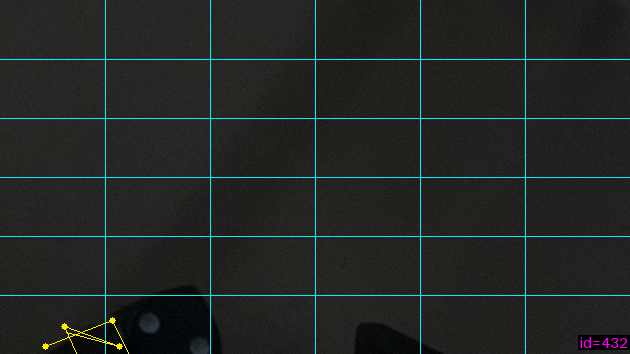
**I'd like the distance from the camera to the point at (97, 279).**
approximately 108 millimetres

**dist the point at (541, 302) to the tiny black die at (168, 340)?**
approximately 79 millimetres

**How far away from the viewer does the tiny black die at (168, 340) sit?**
approximately 101 millimetres

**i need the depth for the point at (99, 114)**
approximately 118 millimetres

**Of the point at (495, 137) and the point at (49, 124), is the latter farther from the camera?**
no

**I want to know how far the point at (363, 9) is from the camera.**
approximately 150 millimetres

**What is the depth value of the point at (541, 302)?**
approximately 144 millimetres

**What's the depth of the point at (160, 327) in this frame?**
approximately 101 millimetres

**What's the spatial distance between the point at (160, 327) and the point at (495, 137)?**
approximately 85 millimetres

